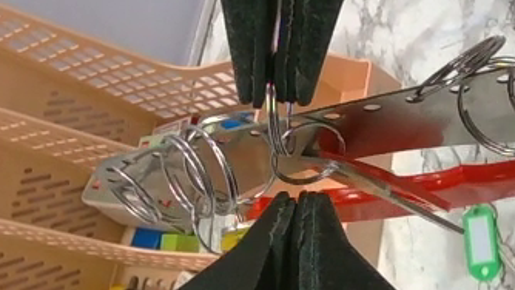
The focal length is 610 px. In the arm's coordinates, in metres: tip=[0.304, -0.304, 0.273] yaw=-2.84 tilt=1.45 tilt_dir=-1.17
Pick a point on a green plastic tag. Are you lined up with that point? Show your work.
Green plastic tag: pixel (480, 222)
Spot straight below the gripper: (300, 206)
Offset right in the image ≈ -0.067 m (measured parallel to the ground, though from here the point appears right of the landing spot)
Offset up in the image ≈ 0.090 m (measured parallel to the ground, though from here the point appears below the landing spot)
Image right, in the arm's axes = (cos(yaw), sin(yaw)) = (cos(-2.84), sin(-2.84)) = (-0.955, -0.297)
Image up, in the arm's axes = (-sin(yaw), cos(yaw)) = (0.297, -0.955)
Move = offset right * image right + offset up * image up = -0.067 * (-0.955, -0.297) + 0.090 * (0.297, -0.955) = (0.091, -0.066) m
New position = tip + move = (0.304, -0.304) + (0.091, -0.066) = (0.395, -0.370) m
Length of the move = sqrt(0.091^2 + (-0.066)^2) = 0.112 m
Lined up (within 0.02 m)? 0.112 >= 0.02, so no
